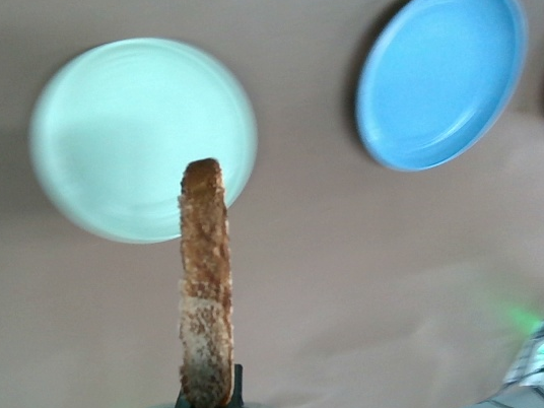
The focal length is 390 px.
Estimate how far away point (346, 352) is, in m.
0.689
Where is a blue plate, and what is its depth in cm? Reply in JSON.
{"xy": [439, 87], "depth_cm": 45.4}
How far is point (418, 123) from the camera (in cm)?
47.1
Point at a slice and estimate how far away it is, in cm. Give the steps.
Location: (206, 316)
Edges: (181, 289), (231, 289)
Span in pixels = 231 - 181 = 50 px
Physical span: about 1.7 cm
Depth = focal length * physical span / span in pixels = 390 * 1.7 / 50 = 13.3 cm
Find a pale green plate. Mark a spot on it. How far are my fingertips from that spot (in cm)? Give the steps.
Where the fingertips would meet: pixel (215, 387), depth: about 16.4 cm
Pale green plate: pixel (115, 154), depth: about 38.6 cm
Ahead = object depth - fingertip depth = 38.6 - 16.4 = 22.2 cm
Right of the fingertips: about -11.2 cm
Down from the fingertips: about -14.5 cm
Distance = sqrt(ahead^2 + right^2 + down^2) = sqrt(22.2^2 + (-11.2)^2 + (-14.5)^2) = 28.8 cm
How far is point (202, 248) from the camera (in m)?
0.126
